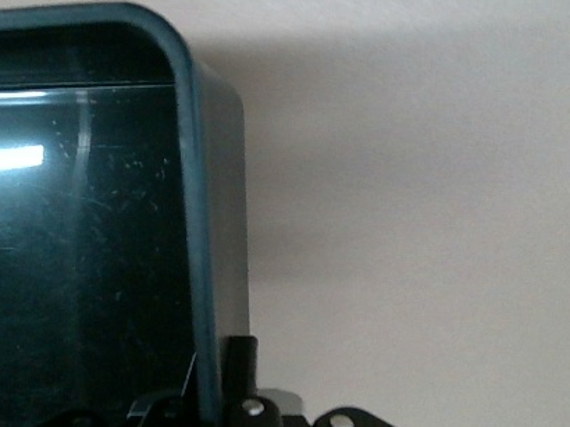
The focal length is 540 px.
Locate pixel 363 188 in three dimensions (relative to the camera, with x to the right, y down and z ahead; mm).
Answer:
(39, -13, 269)

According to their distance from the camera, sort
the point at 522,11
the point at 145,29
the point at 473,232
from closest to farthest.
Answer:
1. the point at 145,29
2. the point at 522,11
3. the point at 473,232

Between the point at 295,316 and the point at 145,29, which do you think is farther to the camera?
the point at 295,316

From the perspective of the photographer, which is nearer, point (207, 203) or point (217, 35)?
point (207, 203)

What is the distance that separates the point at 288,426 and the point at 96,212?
12.7cm

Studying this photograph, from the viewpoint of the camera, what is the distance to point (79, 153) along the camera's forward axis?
20.6 centimetres

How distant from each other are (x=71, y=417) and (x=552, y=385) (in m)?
0.278

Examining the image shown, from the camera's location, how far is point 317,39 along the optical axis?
245 mm

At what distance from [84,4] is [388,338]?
0.246 m

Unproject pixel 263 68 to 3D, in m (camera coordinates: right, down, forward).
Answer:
(-0.010, -0.068, 0.250)

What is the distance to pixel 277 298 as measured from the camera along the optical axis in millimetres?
290

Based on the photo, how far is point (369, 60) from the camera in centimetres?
24.8

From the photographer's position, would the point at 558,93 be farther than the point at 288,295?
No

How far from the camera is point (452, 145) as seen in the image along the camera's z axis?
26.2 cm

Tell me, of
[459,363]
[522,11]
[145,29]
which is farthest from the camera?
[459,363]

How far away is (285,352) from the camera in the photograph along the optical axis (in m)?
0.301

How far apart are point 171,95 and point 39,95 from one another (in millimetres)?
55

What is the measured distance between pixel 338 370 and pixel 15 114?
0.209 metres

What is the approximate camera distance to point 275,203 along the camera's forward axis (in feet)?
0.893

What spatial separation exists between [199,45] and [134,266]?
106 mm

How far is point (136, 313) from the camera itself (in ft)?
0.721

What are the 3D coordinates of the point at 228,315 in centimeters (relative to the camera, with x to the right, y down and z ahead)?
(-1.4, 2.6, 13.9)

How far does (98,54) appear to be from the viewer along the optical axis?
0.439 feet
